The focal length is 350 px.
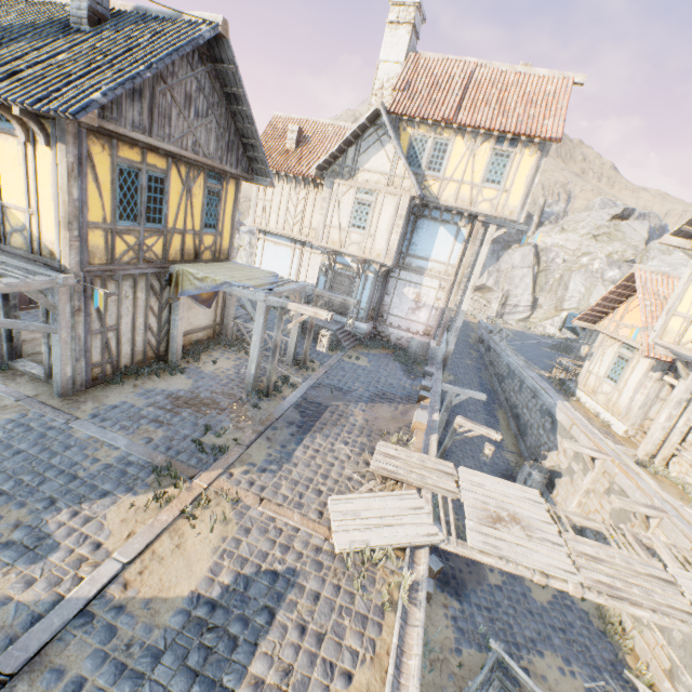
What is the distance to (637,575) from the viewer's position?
668 cm

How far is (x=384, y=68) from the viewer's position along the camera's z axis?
51.8ft

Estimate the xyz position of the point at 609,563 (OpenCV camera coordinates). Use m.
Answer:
(5.17, 4.28, 6.80)

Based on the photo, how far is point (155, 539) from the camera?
17.9 ft

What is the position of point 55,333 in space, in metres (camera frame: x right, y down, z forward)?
(-6.30, -0.27, 7.51)

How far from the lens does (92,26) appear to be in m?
7.80

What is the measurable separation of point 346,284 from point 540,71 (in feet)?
39.1

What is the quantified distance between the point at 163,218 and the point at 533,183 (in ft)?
44.6

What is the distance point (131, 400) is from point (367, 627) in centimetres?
724

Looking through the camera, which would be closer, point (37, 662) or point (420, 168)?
point (37, 662)

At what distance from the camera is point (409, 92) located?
47.8ft

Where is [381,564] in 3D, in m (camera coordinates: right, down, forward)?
(0.58, 3.64, 5.75)

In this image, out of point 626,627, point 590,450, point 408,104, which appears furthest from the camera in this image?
point 408,104

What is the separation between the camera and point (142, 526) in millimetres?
5605

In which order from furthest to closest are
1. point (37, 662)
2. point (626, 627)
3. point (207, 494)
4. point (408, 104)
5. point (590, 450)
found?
1. point (408, 104)
2. point (590, 450)
3. point (626, 627)
4. point (207, 494)
5. point (37, 662)

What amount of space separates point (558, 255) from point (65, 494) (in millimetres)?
54221

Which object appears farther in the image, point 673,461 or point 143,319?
point 673,461

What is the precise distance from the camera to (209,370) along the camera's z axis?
1098 centimetres

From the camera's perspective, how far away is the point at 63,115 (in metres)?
5.81

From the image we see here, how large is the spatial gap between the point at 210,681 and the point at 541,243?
55147 mm

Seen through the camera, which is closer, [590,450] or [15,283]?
[15,283]

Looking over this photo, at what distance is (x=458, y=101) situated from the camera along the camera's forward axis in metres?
14.0

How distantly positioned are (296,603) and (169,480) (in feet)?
10.8
